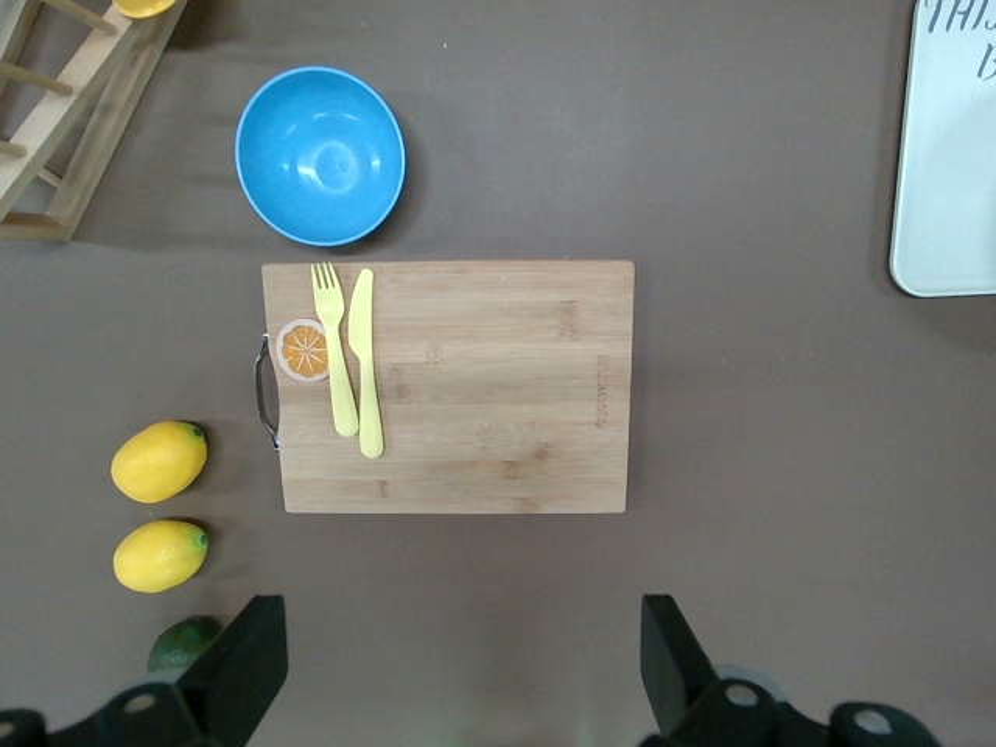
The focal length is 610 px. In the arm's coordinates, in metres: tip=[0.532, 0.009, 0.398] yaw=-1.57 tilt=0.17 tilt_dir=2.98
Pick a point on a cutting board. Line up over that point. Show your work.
Cutting board: pixel (506, 357)
Going straight down, the gripper lands at: (502, 340)
Error right in the picture ≈ 0.003 m
Error up in the picture ≈ -0.016 m
Picture right, in the arm's axes = (cos(yaw), sin(yaw)) = (cos(-1.57), sin(-1.57)) = (0.001, -1.000)
Picture up, in the arm's axes = (-sin(yaw), cos(yaw)) = (1.000, 0.001)
Move = error right · picture right + error up · picture up = 0.003 · (0.001, -1.000) + (-0.016) · (1.000, 0.001) = (-0.016, -0.003) m
Target = tip + move = (0.532, 0.009) + (-0.016, -0.003) = (0.516, 0.006) m
Distance to move = √((-0.016)² + (-0.003)²) = 0.016 m
Already lined up (within 0.02 m)? 0.016 < 0.02, so yes
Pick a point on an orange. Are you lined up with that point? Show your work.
Orange: pixel (302, 357)
Going straight down, the gripper lands at: (502, 340)
Error right in the picture ≈ -0.181 m
Error up in the picture ≈ -0.012 m
Picture right, in the arm's axes = (cos(yaw), sin(yaw)) = (cos(-1.57), sin(-1.57)) = (0.001, -1.000)
Picture up, in the arm's axes = (-sin(yaw), cos(yaw)) = (1.000, 0.001)
Move = error right · picture right + error up · picture up = -0.181 · (0.001, -1.000) + (-0.012) · (1.000, 0.001) = (-0.012, 0.181) m
Target = tip + move = (0.532, 0.009) + (-0.012, 0.181) = (0.520, 0.190) m
Distance to move = √((-0.012)² + 0.181²) = 0.181 m
Lined up (within 0.02 m)? 0.181 ≥ 0.02, so no
